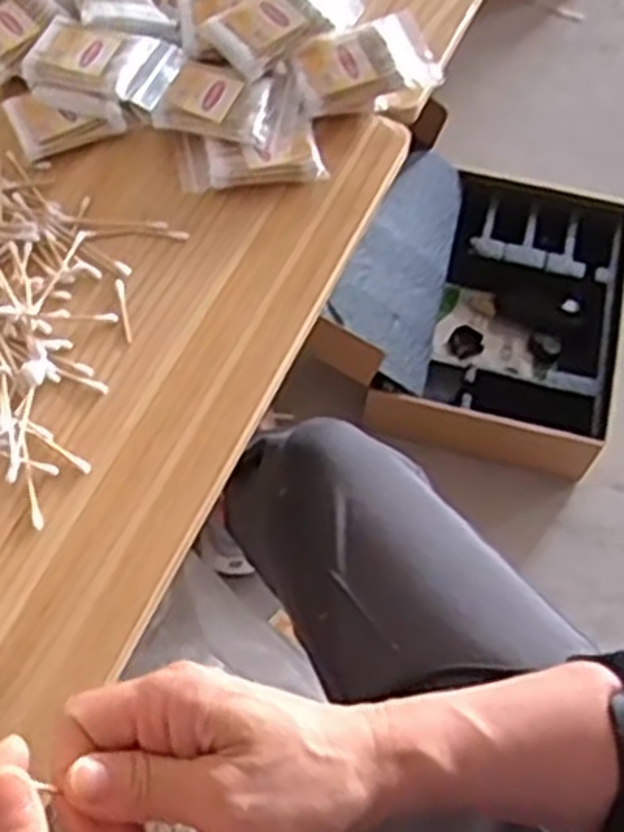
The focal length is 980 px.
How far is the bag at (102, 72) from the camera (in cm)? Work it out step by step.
Endpoints: (29, 50), (173, 79)
Physical size: about 9.9 cm
Apparent size = sqrt((173 - 29)^2 + (79 - 50)^2) = 147 px
Distance from the camera = focal length * physical size / apparent size = 980 * 9.9 / 147 = 66.0 cm
